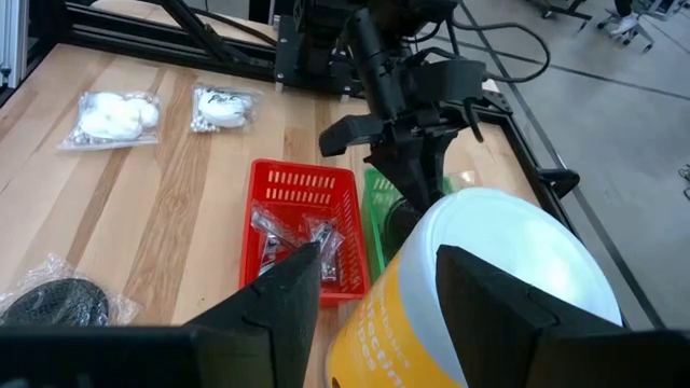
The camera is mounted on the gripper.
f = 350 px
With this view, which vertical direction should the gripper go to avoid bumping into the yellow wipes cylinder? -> Up
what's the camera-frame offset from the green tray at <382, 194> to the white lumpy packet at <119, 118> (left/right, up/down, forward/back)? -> 30.8 centimetres to the left, then 8.9 centimetres up, then 2.1 centimetres back
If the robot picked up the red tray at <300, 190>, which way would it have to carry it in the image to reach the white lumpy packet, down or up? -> Up
